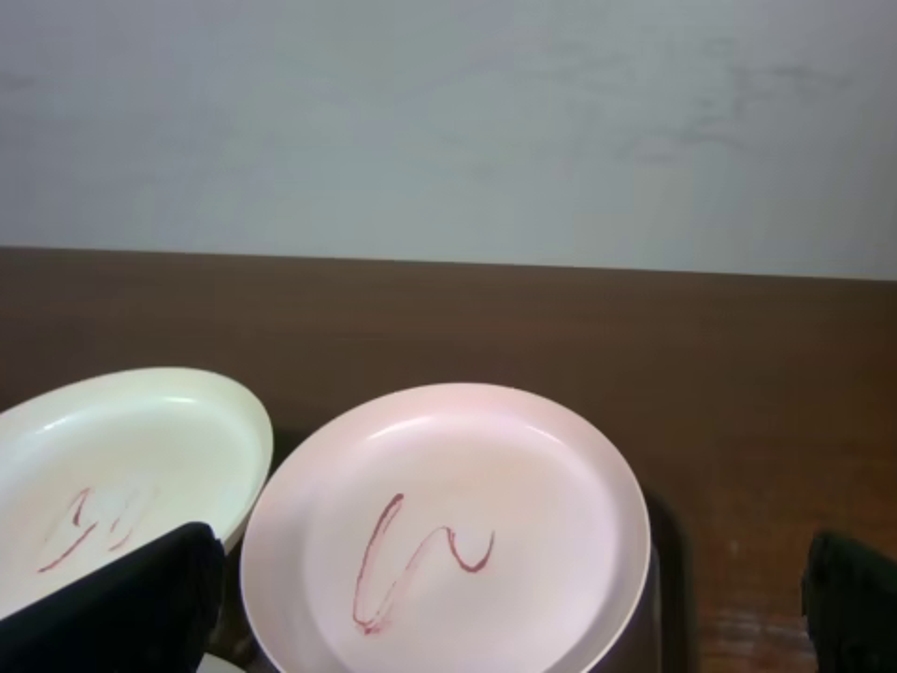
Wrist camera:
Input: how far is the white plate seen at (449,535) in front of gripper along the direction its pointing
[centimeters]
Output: 15.4 cm
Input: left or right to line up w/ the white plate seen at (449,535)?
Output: Left
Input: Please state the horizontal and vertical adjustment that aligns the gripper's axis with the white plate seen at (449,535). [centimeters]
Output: 2.9 cm to the left; 13.9 cm down
